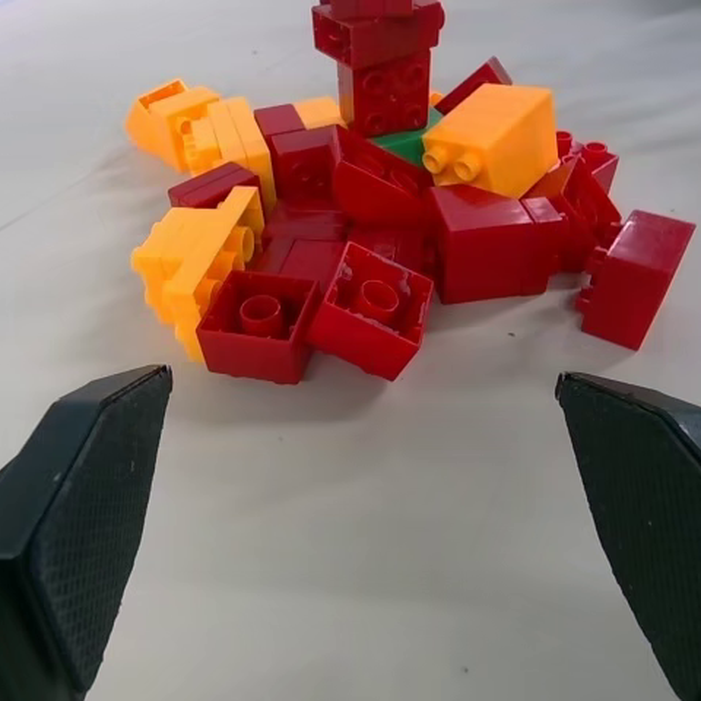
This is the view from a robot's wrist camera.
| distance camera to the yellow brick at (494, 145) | 17.8 cm. |
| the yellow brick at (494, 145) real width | 4.6 cm. |
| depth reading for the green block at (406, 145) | 21.2 cm. |
